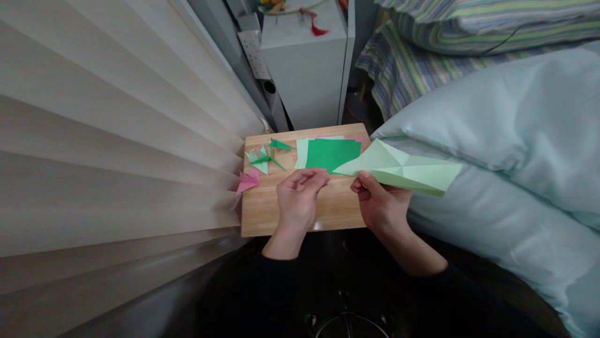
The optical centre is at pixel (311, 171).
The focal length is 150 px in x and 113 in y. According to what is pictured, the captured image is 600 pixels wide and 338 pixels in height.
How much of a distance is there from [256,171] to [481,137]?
508mm

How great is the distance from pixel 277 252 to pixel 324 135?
415mm

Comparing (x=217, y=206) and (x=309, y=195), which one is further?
(x=217, y=206)

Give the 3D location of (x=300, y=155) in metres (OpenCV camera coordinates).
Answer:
(-0.035, -0.064, 0.457)

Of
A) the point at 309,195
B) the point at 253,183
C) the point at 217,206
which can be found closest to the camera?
the point at 309,195

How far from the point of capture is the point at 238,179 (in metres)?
0.451

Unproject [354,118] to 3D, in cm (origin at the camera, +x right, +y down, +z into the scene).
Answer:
(29.3, -47.1, 100.2)

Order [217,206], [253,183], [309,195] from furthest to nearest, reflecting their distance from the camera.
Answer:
[253,183] → [217,206] → [309,195]

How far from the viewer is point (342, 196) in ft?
1.311

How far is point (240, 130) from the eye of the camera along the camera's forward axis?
19.06 inches

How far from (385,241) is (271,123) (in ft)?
2.920

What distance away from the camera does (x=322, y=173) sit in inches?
8.33

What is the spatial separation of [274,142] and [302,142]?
0.090m

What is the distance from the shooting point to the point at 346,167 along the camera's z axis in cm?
22.9

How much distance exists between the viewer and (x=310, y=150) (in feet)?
1.513

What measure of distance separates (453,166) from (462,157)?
0.108m

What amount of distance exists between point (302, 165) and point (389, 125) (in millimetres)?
271

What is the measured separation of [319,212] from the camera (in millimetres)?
380

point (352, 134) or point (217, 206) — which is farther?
point (352, 134)

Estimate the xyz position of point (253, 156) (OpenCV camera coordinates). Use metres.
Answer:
(-0.173, -0.057, 0.447)

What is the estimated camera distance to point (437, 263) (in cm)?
18.1

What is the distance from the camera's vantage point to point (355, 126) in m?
0.486
